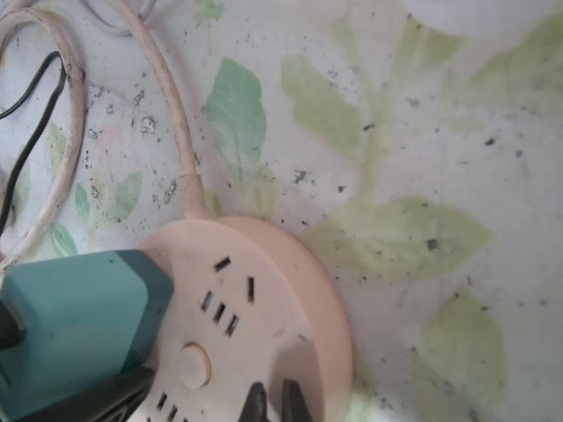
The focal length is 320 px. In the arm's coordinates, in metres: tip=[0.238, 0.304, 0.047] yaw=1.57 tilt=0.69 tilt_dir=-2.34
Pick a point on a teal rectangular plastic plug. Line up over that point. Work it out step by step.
Teal rectangular plastic plug: at (88, 303)
Where the gripper would land: (280, 388)
Error right in the picture ≈ -0.050 m
Error up in the picture ≈ 0.026 m
Picture right, in the arm's axes = (cos(yaw), sin(yaw)) = (cos(1.57), sin(1.57)) = (0.001, 1.000)
Picture up, in the arm's axes = (-sin(yaw), cos(yaw)) = (-1.000, 0.001)
Move = error right × picture right + error up × picture up = -0.050 × (0.001, 1.000) + 0.026 × (-1.000, 0.001) = (-0.026, -0.050) m
Goal = tip + move = (0.238, 0.304) + (-0.026, -0.050) = (0.212, 0.254) m
Length of the move = √((-0.026)² + (-0.050)²) = 0.056 m
Lined up already (within 0.02 m)? 0.056 ≥ 0.02, so no
